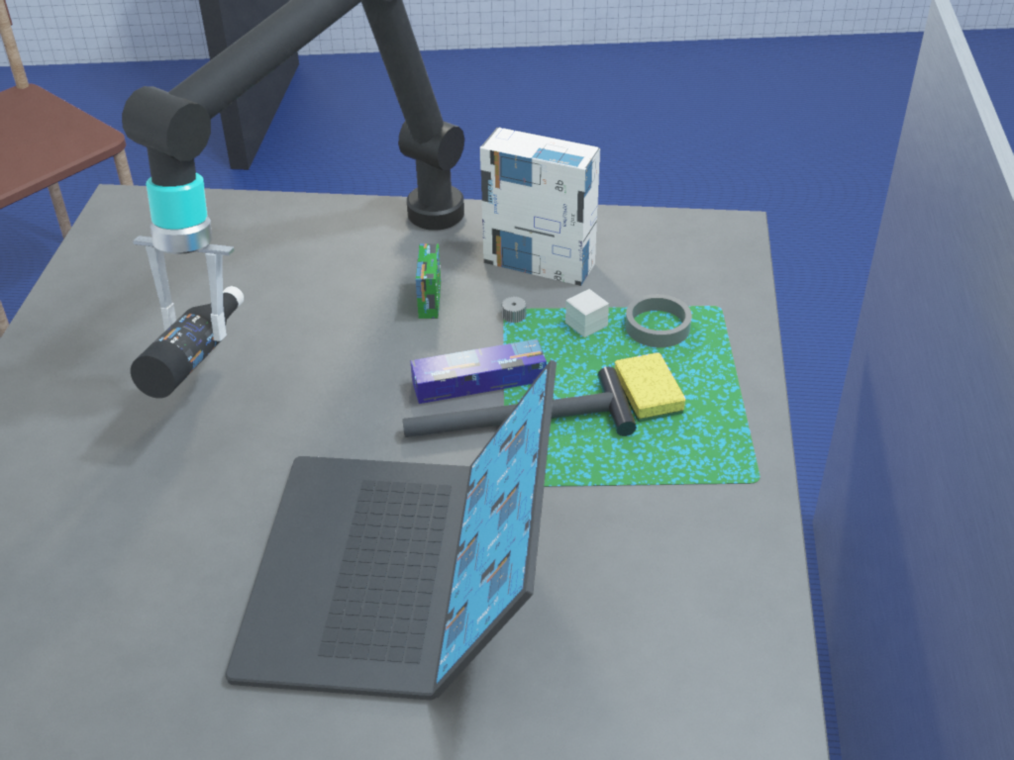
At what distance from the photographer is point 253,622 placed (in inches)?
53.03

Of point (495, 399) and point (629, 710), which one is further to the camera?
point (495, 399)

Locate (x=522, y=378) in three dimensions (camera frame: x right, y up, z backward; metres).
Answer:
(0.021, 0.002, -1.643)

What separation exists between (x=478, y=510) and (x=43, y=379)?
0.684m

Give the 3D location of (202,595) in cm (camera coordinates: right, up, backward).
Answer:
(-34.9, -24.7, -139.2)

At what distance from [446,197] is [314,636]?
32.69 inches

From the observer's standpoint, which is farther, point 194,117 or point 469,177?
point 469,177

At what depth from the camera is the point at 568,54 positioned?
13.114 ft

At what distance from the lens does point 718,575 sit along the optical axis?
1.404 meters

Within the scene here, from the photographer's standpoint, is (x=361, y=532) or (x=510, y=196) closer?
(x=361, y=532)

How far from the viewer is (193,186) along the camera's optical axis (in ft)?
4.818

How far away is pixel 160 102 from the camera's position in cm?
141.6

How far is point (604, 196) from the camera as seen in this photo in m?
3.359

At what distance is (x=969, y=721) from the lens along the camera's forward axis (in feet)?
4.519

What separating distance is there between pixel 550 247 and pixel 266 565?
662 millimetres

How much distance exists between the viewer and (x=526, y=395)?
142.7 centimetres

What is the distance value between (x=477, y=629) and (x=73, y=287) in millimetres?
958
